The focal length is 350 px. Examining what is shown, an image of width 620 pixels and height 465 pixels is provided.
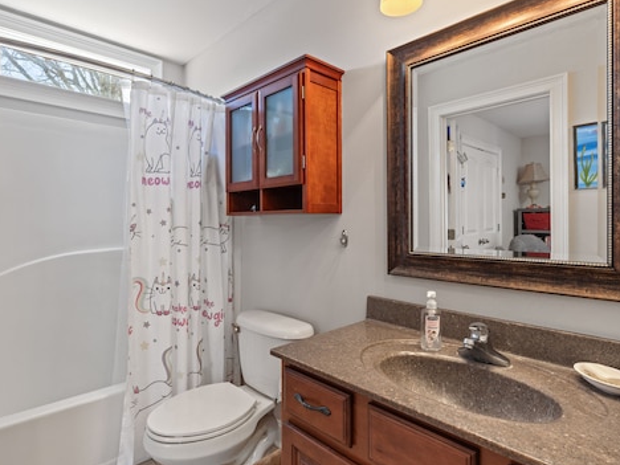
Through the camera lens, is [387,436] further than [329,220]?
No

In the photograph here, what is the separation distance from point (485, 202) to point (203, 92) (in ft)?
6.35

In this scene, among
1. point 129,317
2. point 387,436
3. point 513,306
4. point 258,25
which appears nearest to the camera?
point 387,436

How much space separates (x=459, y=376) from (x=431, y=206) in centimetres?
59

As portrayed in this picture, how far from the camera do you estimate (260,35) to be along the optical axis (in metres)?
1.94

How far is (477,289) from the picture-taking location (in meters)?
1.25

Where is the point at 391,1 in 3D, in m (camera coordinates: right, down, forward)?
(0.26, -0.78, 1.21)

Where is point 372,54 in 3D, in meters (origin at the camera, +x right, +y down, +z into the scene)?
(0.25, -0.73, 1.48)

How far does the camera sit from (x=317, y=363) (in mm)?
1028

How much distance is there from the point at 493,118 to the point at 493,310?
630mm

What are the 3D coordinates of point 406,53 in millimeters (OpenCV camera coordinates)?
(352, -680, 1372)

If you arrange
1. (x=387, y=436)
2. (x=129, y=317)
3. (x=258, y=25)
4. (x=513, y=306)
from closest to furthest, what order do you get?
(x=387, y=436), (x=513, y=306), (x=129, y=317), (x=258, y=25)

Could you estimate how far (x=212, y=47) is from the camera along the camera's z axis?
226cm

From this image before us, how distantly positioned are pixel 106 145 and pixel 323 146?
5.01 feet

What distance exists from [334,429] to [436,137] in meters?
1.05

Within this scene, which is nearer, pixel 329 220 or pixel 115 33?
pixel 329 220

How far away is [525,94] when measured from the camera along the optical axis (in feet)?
3.79

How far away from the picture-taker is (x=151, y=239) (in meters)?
1.69

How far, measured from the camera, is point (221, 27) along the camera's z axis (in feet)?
6.75

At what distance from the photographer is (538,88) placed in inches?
44.6

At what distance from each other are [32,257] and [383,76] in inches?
83.3

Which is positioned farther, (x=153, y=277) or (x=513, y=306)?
(x=153, y=277)

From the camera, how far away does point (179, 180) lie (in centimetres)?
179
